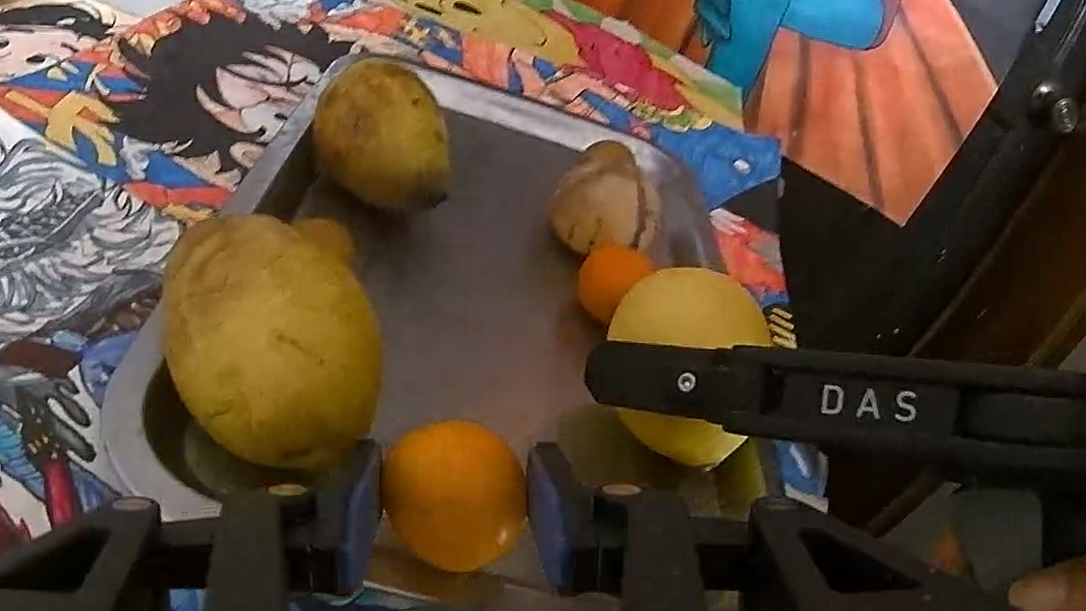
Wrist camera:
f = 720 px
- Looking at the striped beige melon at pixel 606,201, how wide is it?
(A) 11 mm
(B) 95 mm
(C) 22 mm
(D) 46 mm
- D
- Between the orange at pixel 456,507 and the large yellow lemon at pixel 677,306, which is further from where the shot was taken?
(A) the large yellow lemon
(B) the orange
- A
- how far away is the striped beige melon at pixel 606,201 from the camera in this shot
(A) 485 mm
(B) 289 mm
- B
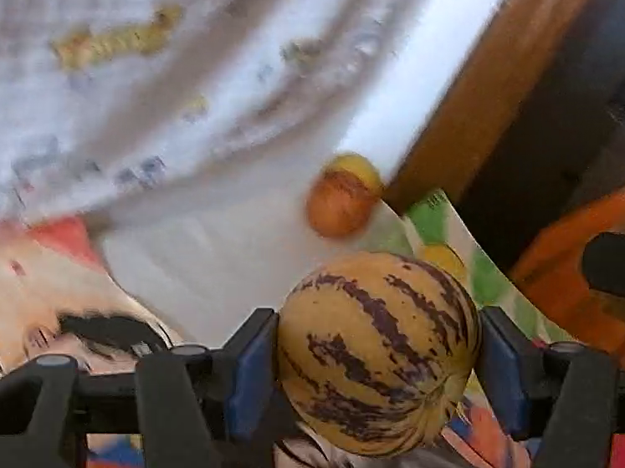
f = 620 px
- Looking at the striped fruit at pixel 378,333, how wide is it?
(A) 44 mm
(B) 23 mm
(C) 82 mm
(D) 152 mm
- A
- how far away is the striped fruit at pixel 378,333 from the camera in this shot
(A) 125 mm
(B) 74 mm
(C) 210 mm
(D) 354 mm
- A
